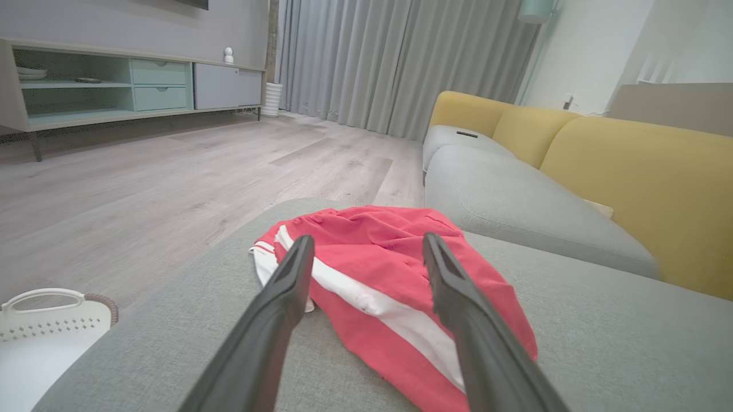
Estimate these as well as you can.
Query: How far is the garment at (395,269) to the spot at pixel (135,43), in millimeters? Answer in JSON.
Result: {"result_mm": 2531}
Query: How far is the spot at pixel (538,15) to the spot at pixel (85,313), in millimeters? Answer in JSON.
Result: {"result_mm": 3651}
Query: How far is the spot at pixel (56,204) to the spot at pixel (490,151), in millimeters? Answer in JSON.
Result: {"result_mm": 1978}
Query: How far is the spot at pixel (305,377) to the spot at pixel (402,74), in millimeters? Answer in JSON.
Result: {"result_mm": 3818}
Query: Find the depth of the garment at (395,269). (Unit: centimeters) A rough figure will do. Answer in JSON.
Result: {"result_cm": 24}
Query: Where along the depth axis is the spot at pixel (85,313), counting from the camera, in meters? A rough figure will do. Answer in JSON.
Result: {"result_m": 0.49}
